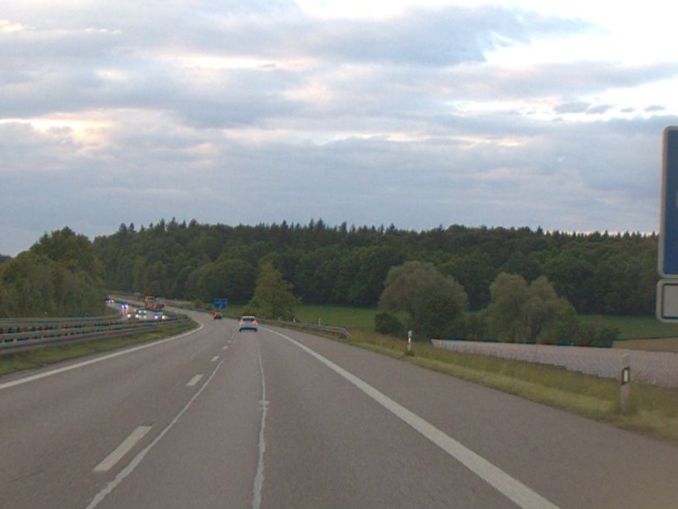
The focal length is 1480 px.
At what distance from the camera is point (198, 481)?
44.3 feet

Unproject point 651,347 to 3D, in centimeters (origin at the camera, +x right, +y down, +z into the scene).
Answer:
(547, 156, 2601)

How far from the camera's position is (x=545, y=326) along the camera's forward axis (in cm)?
2627

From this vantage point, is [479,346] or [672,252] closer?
[672,252]

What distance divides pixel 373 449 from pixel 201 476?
11.3 feet

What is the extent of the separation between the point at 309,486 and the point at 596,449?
216 inches

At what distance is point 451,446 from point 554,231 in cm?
965

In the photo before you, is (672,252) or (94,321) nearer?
(672,252)

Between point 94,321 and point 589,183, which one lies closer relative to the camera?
point 589,183

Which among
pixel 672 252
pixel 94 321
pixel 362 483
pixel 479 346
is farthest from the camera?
pixel 94 321

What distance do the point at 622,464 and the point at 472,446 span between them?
2.44 metres

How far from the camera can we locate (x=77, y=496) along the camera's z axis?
12251 mm

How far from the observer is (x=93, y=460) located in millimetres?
15444

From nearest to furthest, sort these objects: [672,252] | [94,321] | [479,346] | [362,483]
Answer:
1. [362,483]
2. [672,252]
3. [479,346]
4. [94,321]

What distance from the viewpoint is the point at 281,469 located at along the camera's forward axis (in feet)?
48.2

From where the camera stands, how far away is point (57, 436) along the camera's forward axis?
18.6 metres

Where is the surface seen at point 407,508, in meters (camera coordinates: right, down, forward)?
(0.55, 1.93, 11.71)

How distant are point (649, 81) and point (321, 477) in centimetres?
1399

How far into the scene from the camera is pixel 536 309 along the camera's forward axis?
86.4 ft

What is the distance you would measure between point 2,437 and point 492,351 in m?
30.4

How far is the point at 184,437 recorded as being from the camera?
18517 millimetres

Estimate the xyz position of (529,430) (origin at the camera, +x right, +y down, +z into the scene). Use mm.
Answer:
(2591, 2286, 20098)

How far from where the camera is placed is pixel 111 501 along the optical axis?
11987 mm
